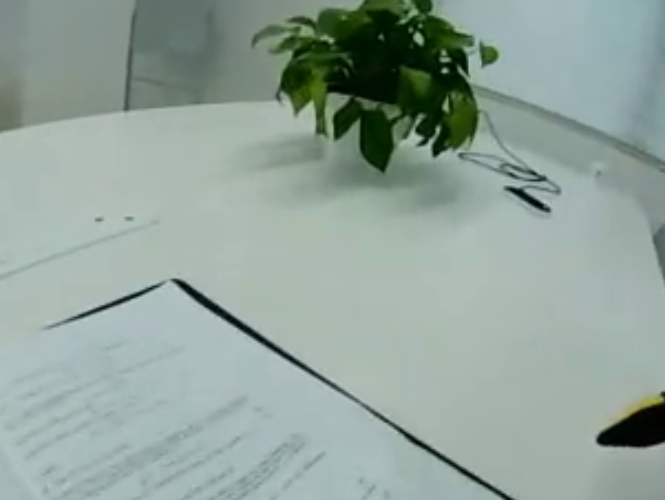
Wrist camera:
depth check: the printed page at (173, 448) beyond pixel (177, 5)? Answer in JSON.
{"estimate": false}
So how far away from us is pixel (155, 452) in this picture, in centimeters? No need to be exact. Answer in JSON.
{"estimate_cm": 21}
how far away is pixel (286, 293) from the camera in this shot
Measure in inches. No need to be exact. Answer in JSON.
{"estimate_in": 16}
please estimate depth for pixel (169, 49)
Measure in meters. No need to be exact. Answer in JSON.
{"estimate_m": 3.05}
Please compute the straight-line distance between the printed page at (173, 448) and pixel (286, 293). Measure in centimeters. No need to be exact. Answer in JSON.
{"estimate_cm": 20}
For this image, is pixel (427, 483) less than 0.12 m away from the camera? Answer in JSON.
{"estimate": false}
